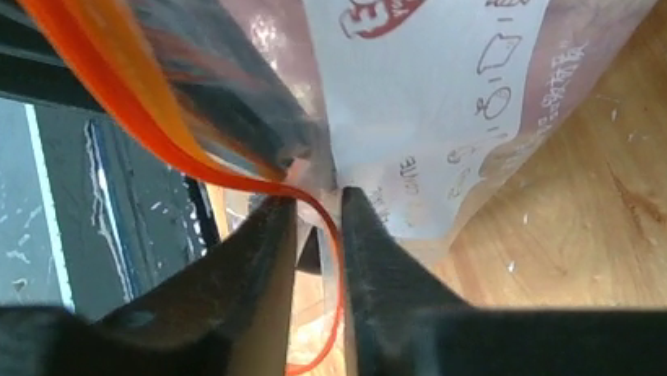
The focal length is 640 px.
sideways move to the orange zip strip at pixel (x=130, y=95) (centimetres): left: 2.7
